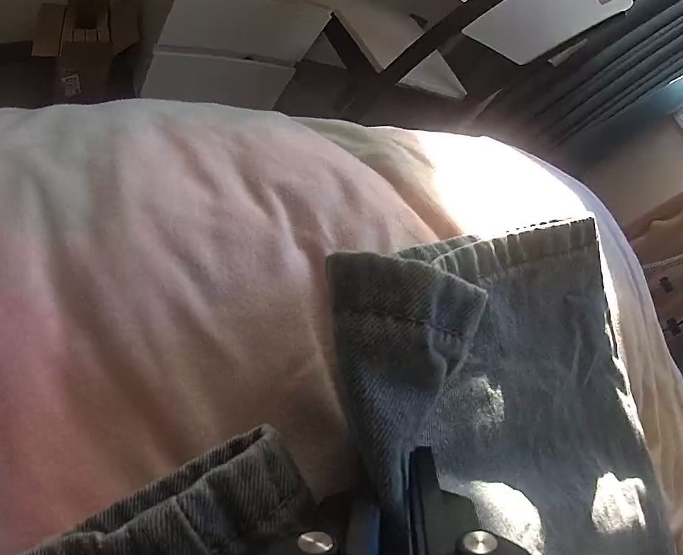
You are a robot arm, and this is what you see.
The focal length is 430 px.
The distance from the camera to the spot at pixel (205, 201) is 15.1 cm.
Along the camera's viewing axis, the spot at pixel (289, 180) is 17.9 cm out.
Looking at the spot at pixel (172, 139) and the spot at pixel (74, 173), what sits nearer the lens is the spot at pixel (74, 173).
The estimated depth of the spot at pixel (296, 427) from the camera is 12.7 cm.
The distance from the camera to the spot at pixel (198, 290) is 13.2 cm.
